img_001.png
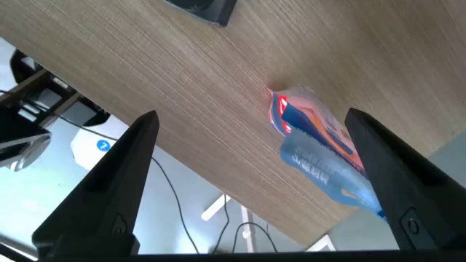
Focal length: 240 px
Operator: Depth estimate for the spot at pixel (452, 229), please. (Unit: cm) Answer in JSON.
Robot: {"result_cm": 6.4}
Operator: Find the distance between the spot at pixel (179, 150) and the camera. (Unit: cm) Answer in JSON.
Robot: {"result_cm": 33.7}
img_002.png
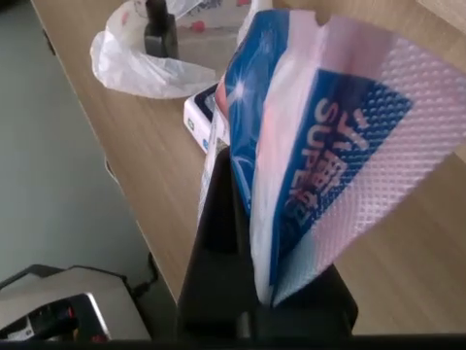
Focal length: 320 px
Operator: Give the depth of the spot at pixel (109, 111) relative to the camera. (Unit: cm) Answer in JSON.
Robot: {"result_cm": 51.5}
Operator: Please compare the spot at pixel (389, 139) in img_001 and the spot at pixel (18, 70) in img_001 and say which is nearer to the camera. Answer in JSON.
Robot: {"result": "spot at pixel (389, 139) in img_001"}
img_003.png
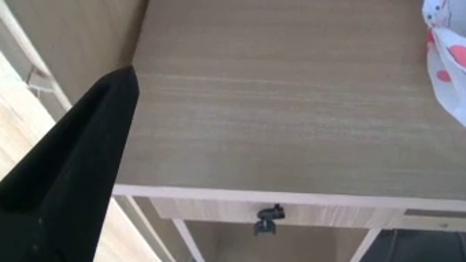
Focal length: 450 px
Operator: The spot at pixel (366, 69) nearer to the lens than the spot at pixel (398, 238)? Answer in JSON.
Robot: {"result": true}
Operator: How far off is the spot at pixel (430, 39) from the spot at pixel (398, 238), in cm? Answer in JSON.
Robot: {"result_cm": 75.0}
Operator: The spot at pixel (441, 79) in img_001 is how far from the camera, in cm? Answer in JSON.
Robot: {"result_cm": 32.1}
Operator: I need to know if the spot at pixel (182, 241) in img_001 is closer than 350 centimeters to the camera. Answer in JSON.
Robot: {"result": true}
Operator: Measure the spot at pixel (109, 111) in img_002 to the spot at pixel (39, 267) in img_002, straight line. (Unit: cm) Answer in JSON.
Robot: {"result_cm": 69.4}
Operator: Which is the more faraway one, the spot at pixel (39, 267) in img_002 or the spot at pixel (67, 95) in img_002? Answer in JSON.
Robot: {"result": "spot at pixel (67, 95) in img_002"}
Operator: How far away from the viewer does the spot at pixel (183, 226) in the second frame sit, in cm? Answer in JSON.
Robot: {"result_cm": 43.2}
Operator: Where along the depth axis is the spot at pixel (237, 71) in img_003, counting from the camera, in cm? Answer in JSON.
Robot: {"result_cm": 50.8}
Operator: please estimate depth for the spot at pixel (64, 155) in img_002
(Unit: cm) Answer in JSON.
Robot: {"result_cm": 130.5}
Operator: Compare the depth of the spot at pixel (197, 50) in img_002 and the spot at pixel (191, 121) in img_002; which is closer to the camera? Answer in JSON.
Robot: {"result": "spot at pixel (191, 121) in img_002"}
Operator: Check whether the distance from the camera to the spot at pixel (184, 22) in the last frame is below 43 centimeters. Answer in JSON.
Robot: {"result": false}
